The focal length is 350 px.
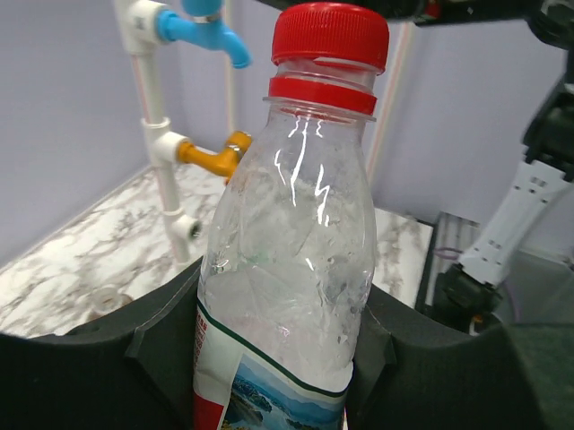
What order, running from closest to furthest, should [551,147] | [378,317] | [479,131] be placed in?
[378,317] → [551,147] → [479,131]

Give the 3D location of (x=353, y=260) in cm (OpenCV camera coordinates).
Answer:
(1.7, 1.1, 9.3)

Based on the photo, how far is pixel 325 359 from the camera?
3.43 inches

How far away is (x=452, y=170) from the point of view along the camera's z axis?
0.797 m

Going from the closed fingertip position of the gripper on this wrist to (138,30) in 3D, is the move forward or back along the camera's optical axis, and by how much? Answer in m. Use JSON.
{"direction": "forward", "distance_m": 0.204}

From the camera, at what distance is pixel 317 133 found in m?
0.092

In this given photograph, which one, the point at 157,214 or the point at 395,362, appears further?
the point at 157,214

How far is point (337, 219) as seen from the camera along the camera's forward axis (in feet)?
0.298

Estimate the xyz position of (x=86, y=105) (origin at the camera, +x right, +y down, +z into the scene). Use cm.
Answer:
(-41.0, -23.0, 70.1)

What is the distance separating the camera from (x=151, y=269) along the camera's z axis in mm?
674

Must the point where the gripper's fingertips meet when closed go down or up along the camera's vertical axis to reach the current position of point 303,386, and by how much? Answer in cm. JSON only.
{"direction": "down", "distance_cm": 2.2}

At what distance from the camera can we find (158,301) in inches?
3.73

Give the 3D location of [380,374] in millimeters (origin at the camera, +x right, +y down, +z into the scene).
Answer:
(18, 31, 70)

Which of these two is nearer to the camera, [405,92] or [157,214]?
[405,92]

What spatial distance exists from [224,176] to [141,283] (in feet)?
1.098

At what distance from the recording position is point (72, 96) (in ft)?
2.187

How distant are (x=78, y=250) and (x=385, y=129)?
65.0 cm

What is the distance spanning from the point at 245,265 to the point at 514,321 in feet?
2.414

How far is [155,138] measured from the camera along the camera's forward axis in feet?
1.460

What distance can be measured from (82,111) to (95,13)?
18.3 centimetres

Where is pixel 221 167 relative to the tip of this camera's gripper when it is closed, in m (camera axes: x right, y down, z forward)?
(-0.078, -0.082, 0.283)

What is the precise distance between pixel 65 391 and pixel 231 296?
45 millimetres

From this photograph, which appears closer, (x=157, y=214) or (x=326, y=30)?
(x=326, y=30)

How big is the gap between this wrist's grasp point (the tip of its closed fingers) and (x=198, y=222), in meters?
0.433

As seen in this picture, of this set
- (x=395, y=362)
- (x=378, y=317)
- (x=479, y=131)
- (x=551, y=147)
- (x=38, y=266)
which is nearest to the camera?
(x=395, y=362)

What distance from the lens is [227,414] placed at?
9.4cm
